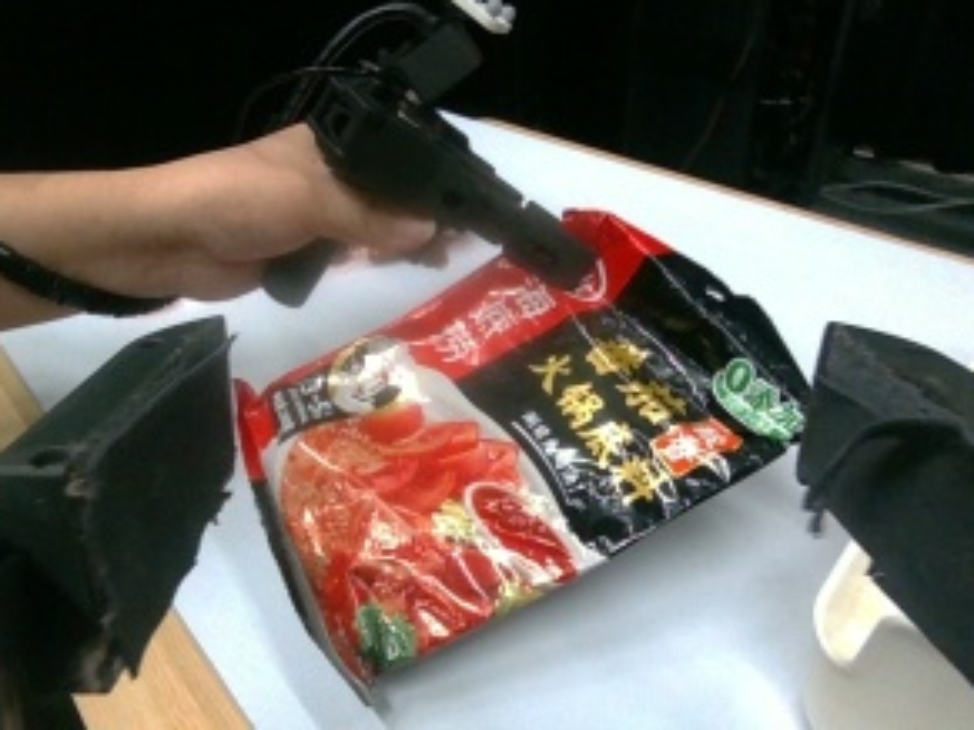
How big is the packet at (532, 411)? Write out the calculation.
Real span: about 20.7 cm
Opposite edges: (277, 553), (737, 297)
Span in pixels = sqrt((737 - 277)^2 + (553 - 297)^2) = 526 px
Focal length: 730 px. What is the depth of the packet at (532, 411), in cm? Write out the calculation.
Distance from the camera = focal length * real span / span in pixels = 730 * 20.7 / 526 = 28.7 cm
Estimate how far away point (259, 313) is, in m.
0.48
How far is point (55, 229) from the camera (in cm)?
29.2
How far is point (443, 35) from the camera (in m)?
0.30
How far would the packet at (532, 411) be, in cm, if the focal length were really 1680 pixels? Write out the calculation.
Distance from the camera = focal length * real span / span in pixels = 1680 * 20.7 / 526 = 66.1 cm
